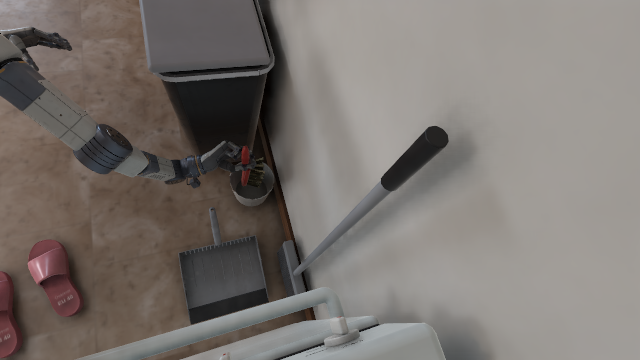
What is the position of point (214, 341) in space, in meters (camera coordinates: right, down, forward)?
(-0.320, 0.490, 1.008)

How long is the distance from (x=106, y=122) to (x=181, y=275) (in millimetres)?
639

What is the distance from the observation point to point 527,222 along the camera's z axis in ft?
0.824

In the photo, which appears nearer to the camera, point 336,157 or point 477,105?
point 477,105

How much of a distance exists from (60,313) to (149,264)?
0.813 feet

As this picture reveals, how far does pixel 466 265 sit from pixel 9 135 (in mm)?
1447

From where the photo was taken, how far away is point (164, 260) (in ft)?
3.501

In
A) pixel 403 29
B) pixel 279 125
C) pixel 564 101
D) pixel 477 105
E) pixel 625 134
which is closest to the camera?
pixel 625 134

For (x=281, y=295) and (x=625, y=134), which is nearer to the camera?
(x=625, y=134)

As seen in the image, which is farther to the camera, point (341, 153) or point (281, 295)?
point (281, 295)

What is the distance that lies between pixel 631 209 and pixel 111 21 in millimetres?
1725

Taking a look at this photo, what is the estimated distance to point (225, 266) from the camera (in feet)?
3.595

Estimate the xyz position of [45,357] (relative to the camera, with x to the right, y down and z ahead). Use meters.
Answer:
(-0.750, 0.485, 0.909)

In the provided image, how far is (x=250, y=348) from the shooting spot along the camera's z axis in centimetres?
47.7

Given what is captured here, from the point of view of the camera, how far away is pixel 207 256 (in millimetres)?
1096

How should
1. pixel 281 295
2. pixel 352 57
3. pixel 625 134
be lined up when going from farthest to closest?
pixel 281 295
pixel 352 57
pixel 625 134

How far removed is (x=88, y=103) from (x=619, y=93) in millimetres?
1471

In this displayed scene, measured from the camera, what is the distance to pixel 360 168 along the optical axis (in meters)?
0.516

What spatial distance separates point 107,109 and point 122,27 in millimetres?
407

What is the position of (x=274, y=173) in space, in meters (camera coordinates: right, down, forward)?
(-0.161, -0.023, 1.176)

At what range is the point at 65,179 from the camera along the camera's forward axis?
110.1cm

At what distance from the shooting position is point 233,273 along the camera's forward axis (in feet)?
3.581

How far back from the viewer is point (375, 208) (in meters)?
0.492
